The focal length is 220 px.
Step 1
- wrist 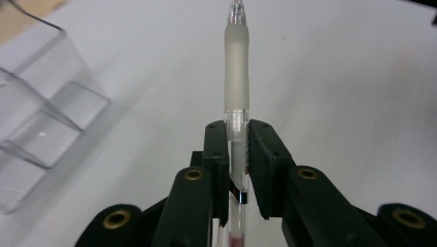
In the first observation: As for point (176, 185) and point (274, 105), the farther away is point (274, 105).
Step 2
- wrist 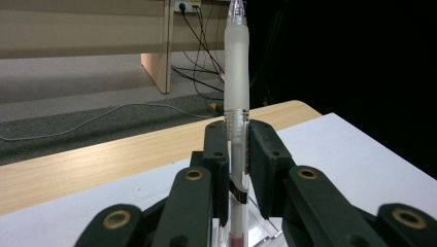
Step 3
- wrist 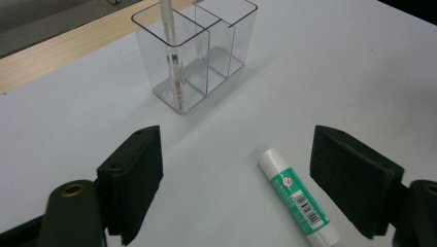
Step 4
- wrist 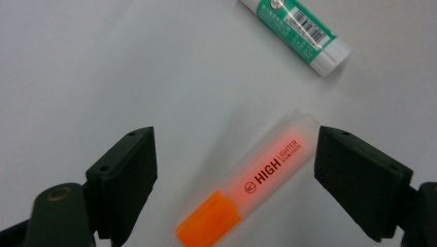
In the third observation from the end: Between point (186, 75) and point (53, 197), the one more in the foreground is point (53, 197).
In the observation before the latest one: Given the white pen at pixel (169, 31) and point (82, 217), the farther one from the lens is the white pen at pixel (169, 31).
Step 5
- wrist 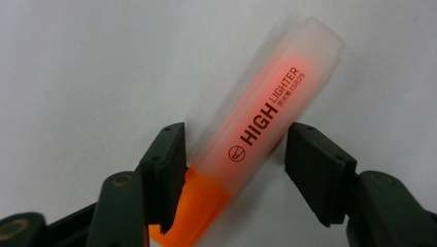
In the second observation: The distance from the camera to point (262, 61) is 1.337 m.
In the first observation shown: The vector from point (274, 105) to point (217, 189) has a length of 0.176 m.
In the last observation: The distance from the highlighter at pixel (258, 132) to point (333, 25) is 0.060 m.
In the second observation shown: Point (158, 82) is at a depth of 1.799 m.
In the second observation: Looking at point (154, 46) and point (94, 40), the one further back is point (154, 46).
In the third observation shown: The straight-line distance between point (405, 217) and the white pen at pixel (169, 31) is 0.218 m.
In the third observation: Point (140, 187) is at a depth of 0.075 m.
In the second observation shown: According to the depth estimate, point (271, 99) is 1.385 m from the camera.
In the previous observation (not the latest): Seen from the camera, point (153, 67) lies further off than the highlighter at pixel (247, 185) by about 0.032 m.
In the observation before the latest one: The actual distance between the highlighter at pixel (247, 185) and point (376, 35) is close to 0.153 m.
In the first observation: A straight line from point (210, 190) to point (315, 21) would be 0.314 m long.
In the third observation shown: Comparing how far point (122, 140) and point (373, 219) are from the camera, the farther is point (122, 140).
